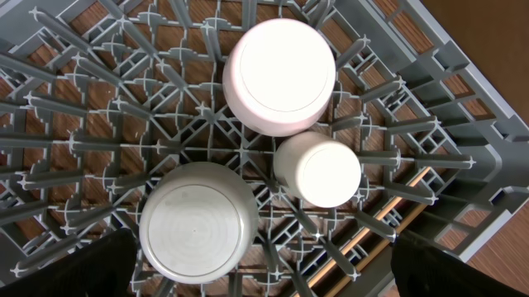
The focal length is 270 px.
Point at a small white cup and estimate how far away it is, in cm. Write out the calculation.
Pixel: (316, 164)
Opposite edges: (304, 198), (331, 139)
Size in pixels = √((331 − 304)² + (198 − 139)²) = 65 px
Real size ≈ 5.5 cm
Distance = focal length × real size ÷ size in pixels = 270 × 5.5 ÷ 65 = 22.8 cm
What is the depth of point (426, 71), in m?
0.29
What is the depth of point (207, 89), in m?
0.32
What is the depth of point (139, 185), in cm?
29.2
